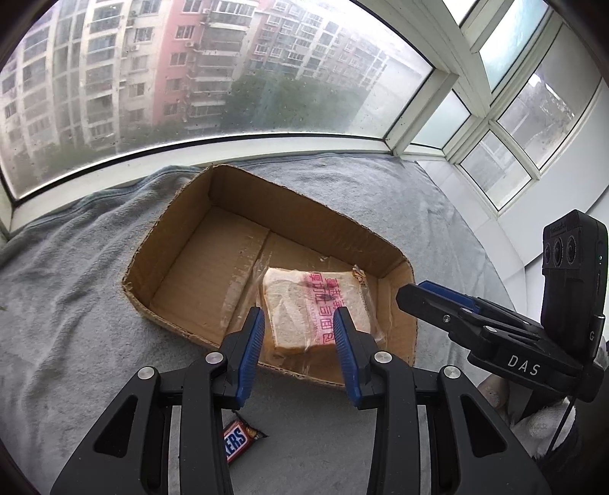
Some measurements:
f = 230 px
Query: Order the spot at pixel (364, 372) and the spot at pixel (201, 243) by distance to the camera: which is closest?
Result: spot at pixel (364, 372)
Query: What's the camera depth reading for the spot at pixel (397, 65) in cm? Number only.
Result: 34.8
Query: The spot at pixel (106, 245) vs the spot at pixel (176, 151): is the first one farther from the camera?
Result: no
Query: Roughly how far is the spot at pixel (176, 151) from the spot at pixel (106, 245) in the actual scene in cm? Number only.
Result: 16.1
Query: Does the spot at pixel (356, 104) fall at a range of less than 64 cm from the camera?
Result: yes
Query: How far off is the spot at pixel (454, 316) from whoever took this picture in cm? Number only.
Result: 10.5
